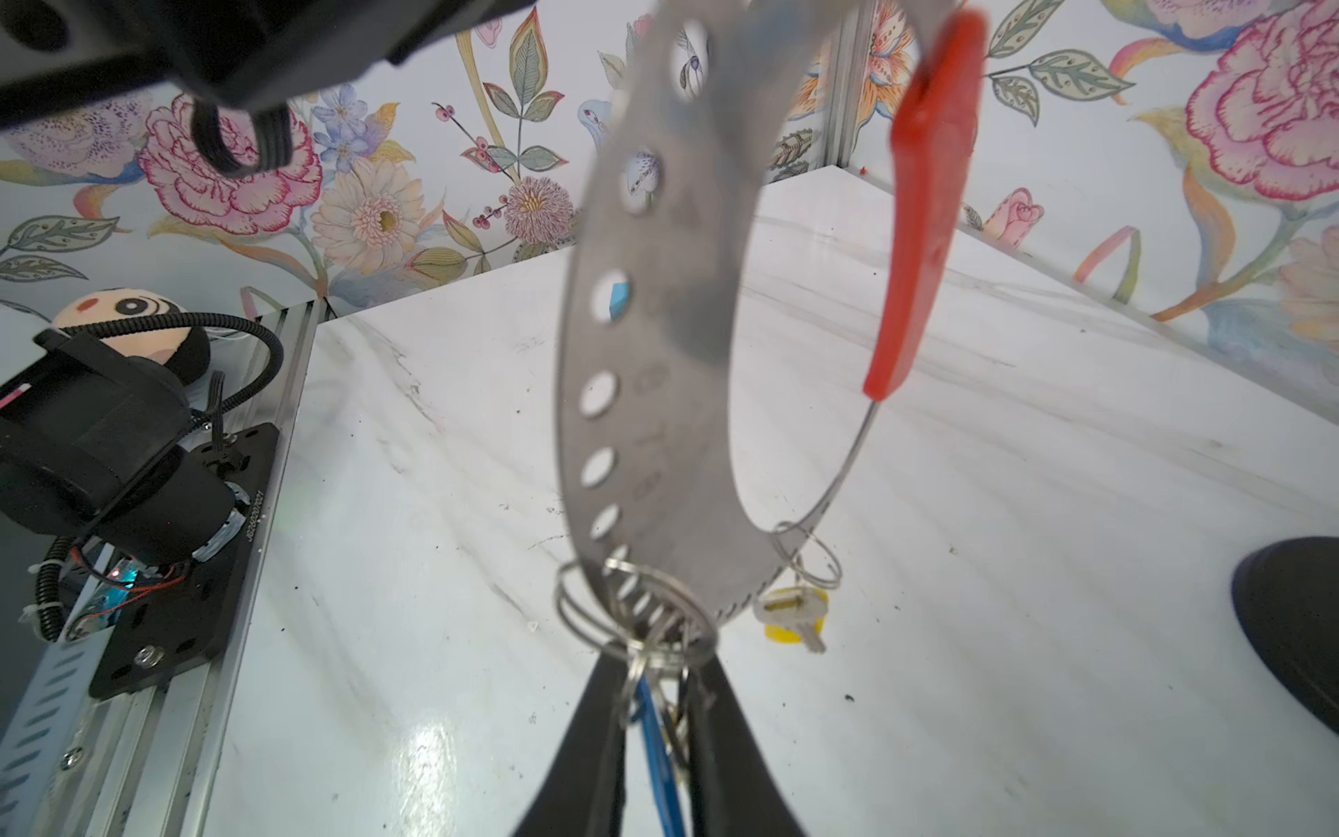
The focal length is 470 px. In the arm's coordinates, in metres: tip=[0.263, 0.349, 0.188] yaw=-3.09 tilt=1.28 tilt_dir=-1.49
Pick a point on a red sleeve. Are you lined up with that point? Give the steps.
Red sleeve: pixel (928, 203)
Spot straight below the gripper: (683, 809)
Offset right in the image ≈ 0.050 m
Offset up in the image ≈ 0.035 m
Image right, in the arm's axes = (cos(yaw), sin(yaw)) = (cos(-3.09), sin(-3.09)) = (-0.999, -0.052)
Image up, in the arm's axes = (-sin(yaw), cos(yaw)) = (0.052, -0.999)
Move = offset right × image right + offset up × image up = 0.050 × (-0.999, -0.052) + 0.035 × (0.052, -0.999) = (-0.048, -0.038) m
Goal = tip + move = (0.263, 0.349) + (-0.048, -0.038) = (0.215, 0.311) m
Length of the move = √((-0.048)² + (-0.038)²) = 0.061 m
Lined up (within 0.02 m)? 0.061 ≥ 0.02, so no
